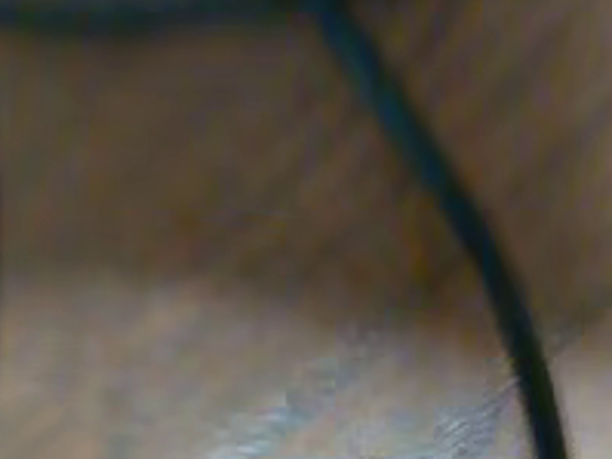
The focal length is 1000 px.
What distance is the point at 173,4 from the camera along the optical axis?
146 millimetres

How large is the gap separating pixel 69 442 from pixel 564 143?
0.278ft

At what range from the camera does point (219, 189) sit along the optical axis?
0.480 ft

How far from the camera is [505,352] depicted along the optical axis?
0.14 meters

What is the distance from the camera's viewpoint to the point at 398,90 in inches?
5.64

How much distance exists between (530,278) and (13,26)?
8.5cm

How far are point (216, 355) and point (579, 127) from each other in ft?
0.20

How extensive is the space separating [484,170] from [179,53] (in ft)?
0.16

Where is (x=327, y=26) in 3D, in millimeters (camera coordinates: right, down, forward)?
(3, -30, 144)

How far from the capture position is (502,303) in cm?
14.3

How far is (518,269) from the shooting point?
143mm

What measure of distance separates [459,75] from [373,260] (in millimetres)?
29

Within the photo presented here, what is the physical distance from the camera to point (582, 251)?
0.14 m

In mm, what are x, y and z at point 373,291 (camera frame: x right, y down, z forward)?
(10, 9, 145)

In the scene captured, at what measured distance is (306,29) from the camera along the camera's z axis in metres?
0.14

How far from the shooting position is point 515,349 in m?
0.14

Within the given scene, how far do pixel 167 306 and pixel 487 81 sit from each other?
57mm

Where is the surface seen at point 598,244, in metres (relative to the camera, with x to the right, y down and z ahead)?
(0.041, 0.002, 0.141)
